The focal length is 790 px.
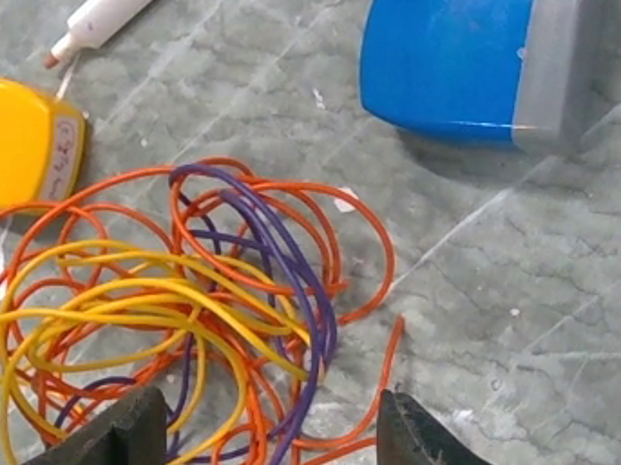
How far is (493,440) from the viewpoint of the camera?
19.1 cm

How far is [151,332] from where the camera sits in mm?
247

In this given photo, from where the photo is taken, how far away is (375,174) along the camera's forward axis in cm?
21.4

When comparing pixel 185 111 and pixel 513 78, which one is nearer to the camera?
pixel 513 78

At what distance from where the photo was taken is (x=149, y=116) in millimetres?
256

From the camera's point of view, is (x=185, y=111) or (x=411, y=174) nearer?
(x=411, y=174)

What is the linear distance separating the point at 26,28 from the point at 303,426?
0.177 metres

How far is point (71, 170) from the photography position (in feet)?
0.855

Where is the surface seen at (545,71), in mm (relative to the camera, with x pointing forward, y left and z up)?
(172, -50, 34)

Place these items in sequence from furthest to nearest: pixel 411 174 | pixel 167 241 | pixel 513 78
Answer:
pixel 167 241 → pixel 411 174 → pixel 513 78

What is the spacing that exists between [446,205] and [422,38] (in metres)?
0.042

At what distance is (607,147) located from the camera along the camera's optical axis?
18.6cm

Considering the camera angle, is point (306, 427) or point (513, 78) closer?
point (513, 78)

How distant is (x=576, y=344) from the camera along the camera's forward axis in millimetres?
184

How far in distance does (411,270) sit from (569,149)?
5.0cm

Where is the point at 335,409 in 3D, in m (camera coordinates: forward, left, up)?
(0.213, -0.007, -0.049)

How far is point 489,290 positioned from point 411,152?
0.042 m

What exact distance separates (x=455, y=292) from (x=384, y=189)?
0.112 ft

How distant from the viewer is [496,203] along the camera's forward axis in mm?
197

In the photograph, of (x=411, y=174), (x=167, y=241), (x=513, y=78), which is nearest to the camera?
(x=513, y=78)

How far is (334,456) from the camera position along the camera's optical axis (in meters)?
0.211

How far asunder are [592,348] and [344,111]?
91mm

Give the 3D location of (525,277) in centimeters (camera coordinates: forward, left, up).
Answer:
(19.2, -5.2, -1.1)
